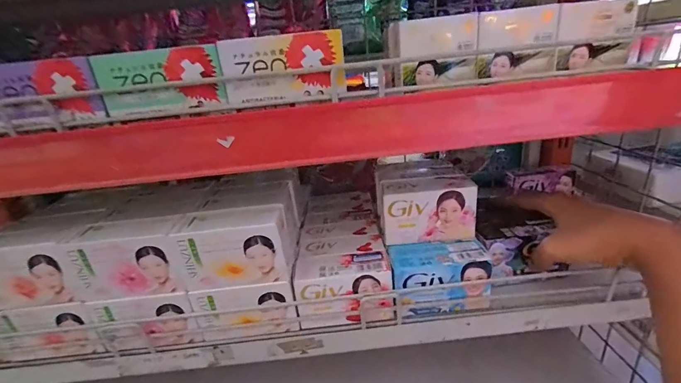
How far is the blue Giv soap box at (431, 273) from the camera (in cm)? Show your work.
Endpoints: (392, 277), (491, 277)
Actual size ≈ 9.9 cm
Apparent size = 491 − 392 = 99 px
Focal length ≈ 330 px
Distance = focal length × actual size ÷ apparent size = 330 × 9.9 ÷ 99 = 33.0 cm
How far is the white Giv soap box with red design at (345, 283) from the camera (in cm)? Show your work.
Endpoints: (293, 288), (392, 288)
Actual size ≈ 9.8 cm
Apparent size = 392 − 293 = 99 px
Distance = focal length × actual size ÷ apparent size = 330 × 9.8 ÷ 99 = 32.7 cm
